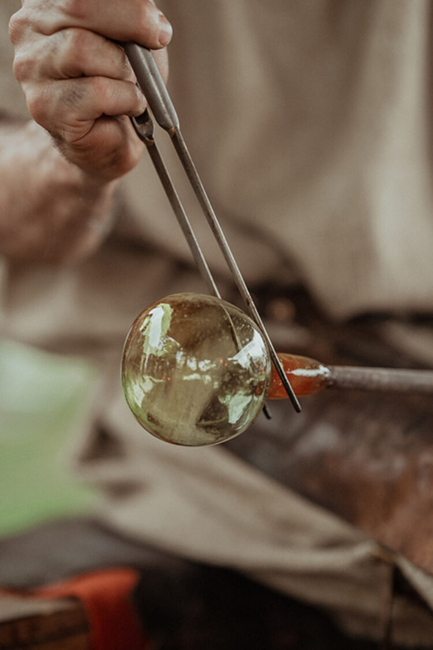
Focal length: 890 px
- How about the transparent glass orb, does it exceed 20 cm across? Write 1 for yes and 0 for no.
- 0
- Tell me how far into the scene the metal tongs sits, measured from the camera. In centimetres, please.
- approximately 47.7 cm
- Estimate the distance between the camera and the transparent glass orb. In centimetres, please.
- approximately 46.5 cm
